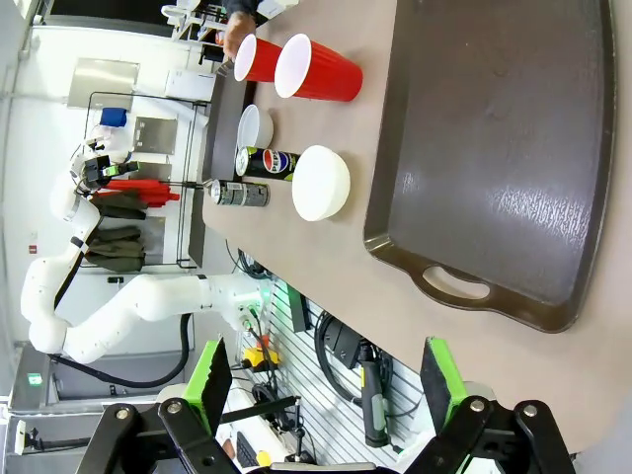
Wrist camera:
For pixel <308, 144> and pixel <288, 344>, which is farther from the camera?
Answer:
pixel <288, 344>
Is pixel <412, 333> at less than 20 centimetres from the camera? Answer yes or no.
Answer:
No
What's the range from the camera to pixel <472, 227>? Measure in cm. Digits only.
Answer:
35.6
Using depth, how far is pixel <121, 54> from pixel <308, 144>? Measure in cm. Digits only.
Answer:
424.1
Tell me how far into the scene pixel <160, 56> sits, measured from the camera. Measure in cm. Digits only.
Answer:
367.7
